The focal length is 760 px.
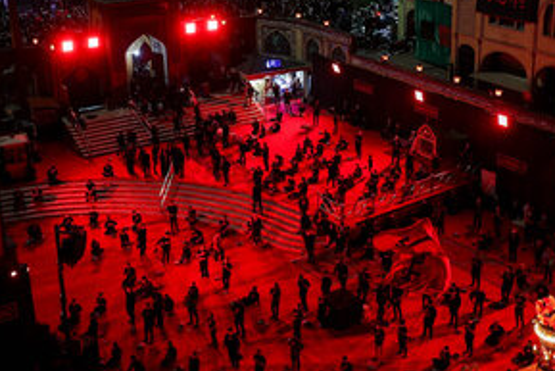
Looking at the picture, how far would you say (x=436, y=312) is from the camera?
74.5 ft

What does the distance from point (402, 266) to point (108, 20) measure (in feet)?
66.7

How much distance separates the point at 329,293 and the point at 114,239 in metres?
9.07

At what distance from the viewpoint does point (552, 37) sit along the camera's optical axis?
32929 millimetres

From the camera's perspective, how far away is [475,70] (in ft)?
122

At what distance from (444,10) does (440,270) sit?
1899 centimetres

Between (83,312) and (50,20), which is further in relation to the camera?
(50,20)

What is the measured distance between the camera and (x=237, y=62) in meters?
42.3

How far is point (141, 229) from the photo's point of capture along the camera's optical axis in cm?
2598

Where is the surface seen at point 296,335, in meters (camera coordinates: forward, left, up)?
(20.36, -0.49, -3.93)

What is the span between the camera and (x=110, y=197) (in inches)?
1187

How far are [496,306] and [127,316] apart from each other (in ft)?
35.8

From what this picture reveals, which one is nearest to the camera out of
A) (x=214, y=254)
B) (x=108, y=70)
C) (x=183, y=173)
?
(x=214, y=254)

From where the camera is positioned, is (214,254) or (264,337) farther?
(214,254)

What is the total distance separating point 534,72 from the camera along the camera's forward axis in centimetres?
3416

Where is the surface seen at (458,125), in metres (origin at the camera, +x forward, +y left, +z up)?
(30.65, -7.23, 2.41)

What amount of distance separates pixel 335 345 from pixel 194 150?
14717 millimetres

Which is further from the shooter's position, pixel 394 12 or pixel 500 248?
pixel 394 12

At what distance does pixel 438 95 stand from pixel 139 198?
1297 centimetres

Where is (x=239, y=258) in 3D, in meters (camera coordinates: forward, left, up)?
(26.07, 1.32, -2.46)

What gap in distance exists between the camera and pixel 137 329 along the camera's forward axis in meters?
22.2

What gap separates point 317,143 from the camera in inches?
1321

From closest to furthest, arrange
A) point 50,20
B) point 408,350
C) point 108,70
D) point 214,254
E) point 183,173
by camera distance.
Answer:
1. point 408,350
2. point 214,254
3. point 183,173
4. point 108,70
5. point 50,20
